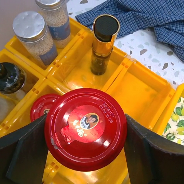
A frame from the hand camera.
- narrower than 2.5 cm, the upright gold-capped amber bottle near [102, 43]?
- no
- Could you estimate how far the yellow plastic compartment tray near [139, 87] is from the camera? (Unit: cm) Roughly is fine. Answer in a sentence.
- The distance between the lens and the yellow plastic compartment tray near [139, 87] is 40 cm.
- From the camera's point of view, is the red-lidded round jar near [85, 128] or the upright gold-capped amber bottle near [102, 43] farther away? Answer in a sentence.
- Between the upright gold-capped amber bottle near [102, 43] and the red-lidded round jar near [85, 128], the object deeper in the scene is the upright gold-capped amber bottle.
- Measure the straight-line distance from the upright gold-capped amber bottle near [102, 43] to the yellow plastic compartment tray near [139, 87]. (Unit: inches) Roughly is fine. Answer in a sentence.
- The distance of the upright gold-capped amber bottle near [102, 43] from the yellow plastic compartment tray near [139, 87] is about 7 in.
